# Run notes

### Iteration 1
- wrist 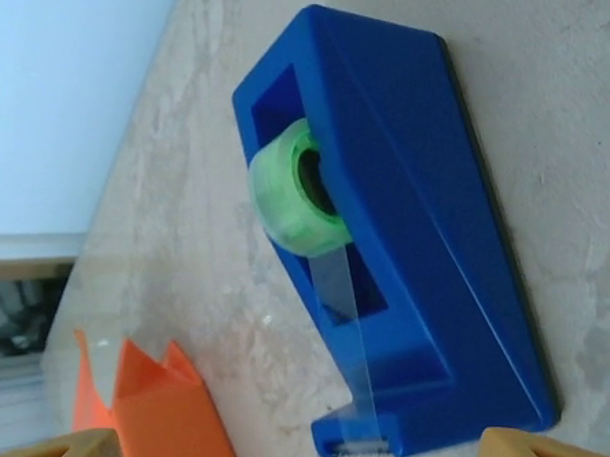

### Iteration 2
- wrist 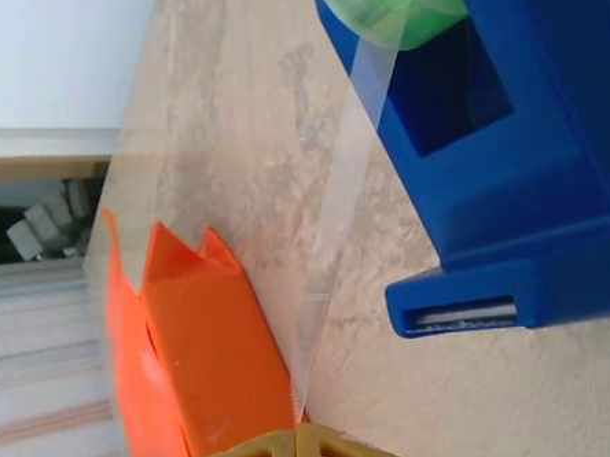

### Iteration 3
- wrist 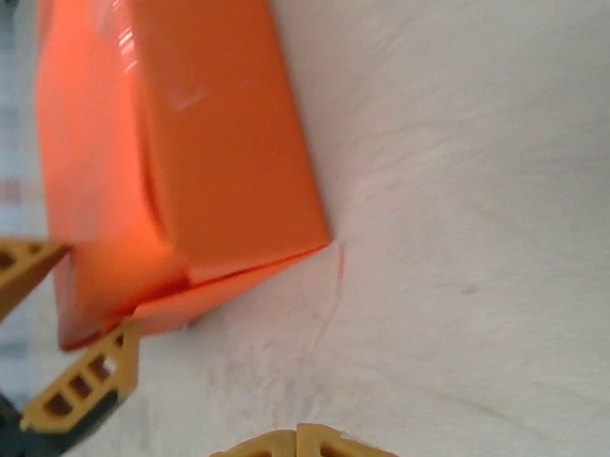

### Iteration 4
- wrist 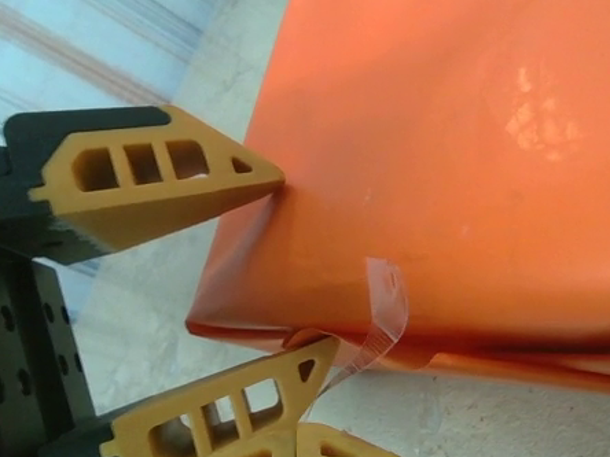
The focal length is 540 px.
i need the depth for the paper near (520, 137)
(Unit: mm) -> The paper near (520, 137) sits about 90 mm away.
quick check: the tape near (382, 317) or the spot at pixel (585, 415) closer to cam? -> The tape near (382, 317), I think.
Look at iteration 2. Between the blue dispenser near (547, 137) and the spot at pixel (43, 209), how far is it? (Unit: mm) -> Roughly 3166 mm in a straight line.
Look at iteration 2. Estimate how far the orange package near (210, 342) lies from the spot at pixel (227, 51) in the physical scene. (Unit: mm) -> About 184 mm.
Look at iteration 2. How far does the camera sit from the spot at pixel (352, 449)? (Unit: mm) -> I'd say 81 mm.
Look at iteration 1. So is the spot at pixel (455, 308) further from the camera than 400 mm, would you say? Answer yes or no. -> No
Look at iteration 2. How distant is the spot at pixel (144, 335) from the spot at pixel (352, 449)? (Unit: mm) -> I'd say 252 mm.
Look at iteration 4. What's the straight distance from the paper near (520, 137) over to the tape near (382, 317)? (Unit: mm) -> The distance is about 42 mm.
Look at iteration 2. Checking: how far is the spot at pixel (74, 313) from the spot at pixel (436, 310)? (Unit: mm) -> My estimate is 911 mm.
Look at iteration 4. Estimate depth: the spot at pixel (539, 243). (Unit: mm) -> 80 mm or so.
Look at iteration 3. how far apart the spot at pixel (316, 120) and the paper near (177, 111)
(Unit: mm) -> I get 59 mm.
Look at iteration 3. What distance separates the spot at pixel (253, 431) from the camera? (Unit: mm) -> Its depth is about 258 mm.
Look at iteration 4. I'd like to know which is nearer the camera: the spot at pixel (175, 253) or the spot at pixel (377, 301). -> That's the spot at pixel (377, 301).
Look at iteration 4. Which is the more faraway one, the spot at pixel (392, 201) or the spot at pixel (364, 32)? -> The spot at pixel (364, 32) is the more distant one.
